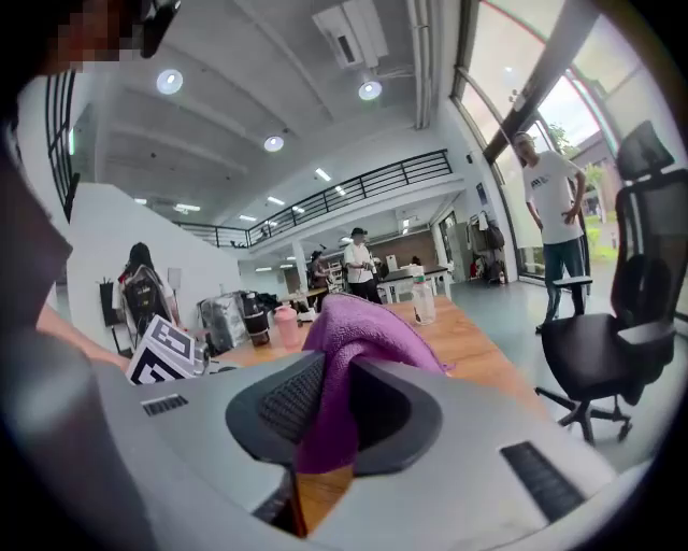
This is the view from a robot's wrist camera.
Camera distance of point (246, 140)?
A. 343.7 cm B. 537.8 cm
A
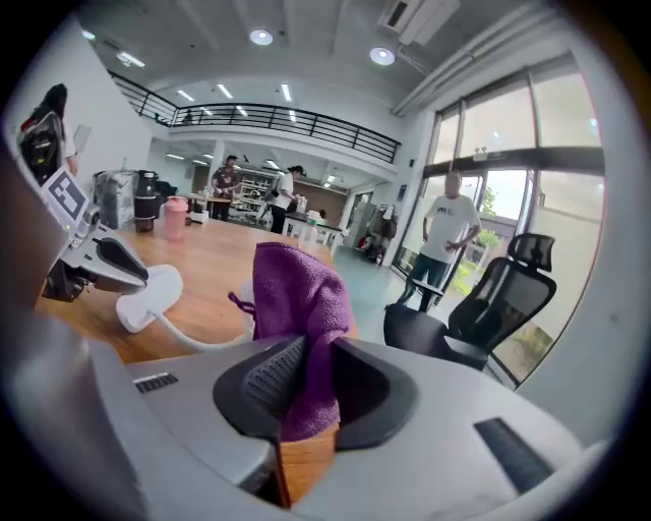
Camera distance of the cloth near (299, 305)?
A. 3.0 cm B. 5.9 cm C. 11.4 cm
C
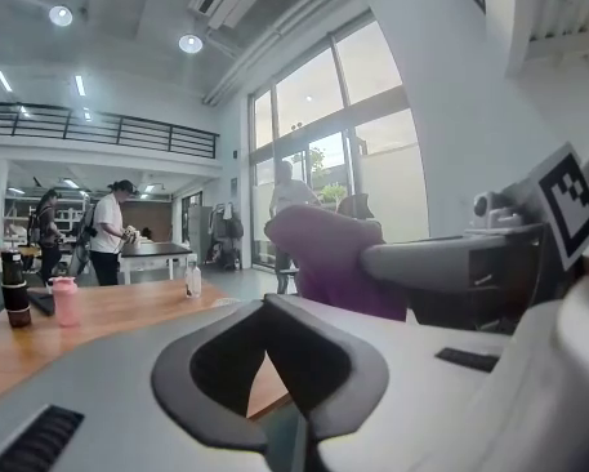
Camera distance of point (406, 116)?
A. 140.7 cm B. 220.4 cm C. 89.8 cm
B
